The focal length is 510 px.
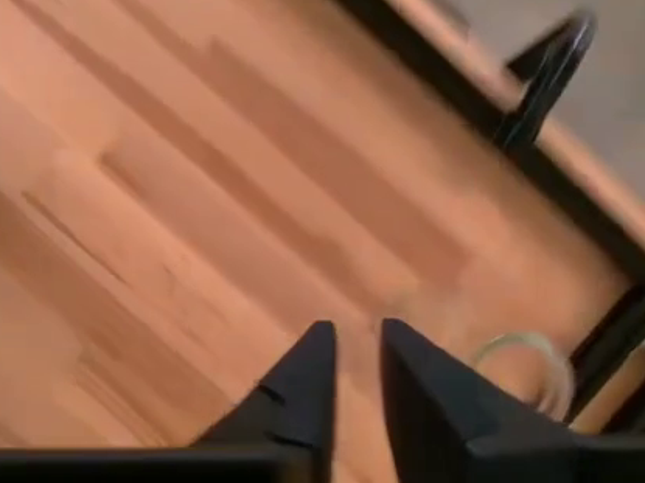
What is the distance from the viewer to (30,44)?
1.046 ft

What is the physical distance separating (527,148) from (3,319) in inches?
14.16

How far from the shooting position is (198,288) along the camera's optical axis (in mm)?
334

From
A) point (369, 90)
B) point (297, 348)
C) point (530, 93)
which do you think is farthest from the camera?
point (369, 90)

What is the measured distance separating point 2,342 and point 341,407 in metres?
0.23

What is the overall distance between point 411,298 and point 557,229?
114 millimetres

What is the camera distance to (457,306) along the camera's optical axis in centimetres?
35.1

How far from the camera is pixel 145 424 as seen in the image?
33.3cm

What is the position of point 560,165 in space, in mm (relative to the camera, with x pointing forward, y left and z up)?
(336, -157, 50)

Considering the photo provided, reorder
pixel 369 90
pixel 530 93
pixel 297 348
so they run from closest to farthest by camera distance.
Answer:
1. pixel 297 348
2. pixel 530 93
3. pixel 369 90

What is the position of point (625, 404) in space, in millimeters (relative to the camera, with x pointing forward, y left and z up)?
(360, -217, -117)

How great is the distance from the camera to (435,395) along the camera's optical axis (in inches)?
2.75

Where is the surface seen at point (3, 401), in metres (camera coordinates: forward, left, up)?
(0.323, 0.212, -0.106)

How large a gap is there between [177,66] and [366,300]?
0.20m

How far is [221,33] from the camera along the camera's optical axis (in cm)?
33.0

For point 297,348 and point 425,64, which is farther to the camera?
point 425,64

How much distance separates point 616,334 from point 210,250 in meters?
0.28

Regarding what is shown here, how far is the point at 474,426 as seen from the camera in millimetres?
61

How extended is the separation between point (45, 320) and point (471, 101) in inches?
12.49

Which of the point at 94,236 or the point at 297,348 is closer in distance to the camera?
the point at 297,348

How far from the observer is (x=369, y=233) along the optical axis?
0.34m

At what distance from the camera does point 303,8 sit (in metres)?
0.34

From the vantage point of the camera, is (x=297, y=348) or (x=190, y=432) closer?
(x=297, y=348)
